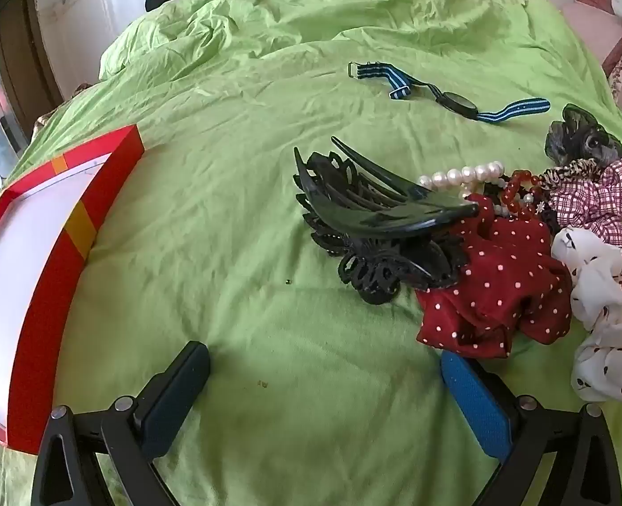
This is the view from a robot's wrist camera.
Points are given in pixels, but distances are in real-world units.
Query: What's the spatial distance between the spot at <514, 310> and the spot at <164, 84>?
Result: 495 millimeters
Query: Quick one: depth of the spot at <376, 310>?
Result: 101 millimeters
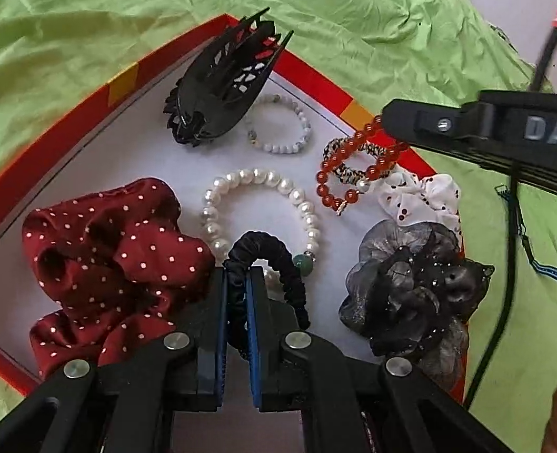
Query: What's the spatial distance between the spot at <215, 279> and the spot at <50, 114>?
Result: 123 millimeters
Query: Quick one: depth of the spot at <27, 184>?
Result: 105 millimeters
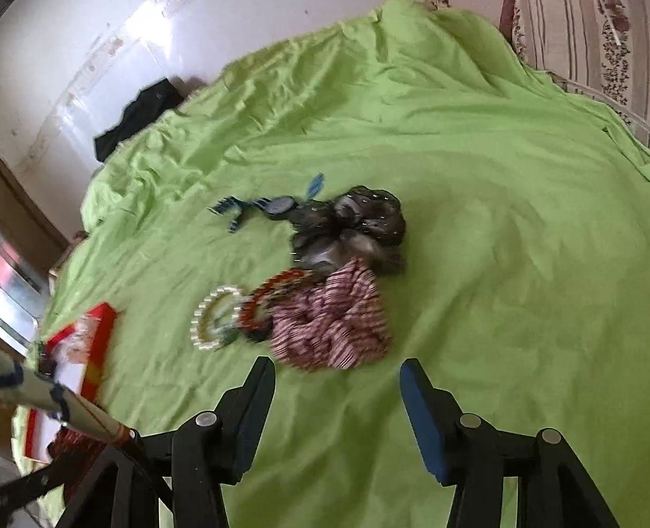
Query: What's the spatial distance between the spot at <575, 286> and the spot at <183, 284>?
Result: 396 millimeters
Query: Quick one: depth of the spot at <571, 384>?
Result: 109 millimeters
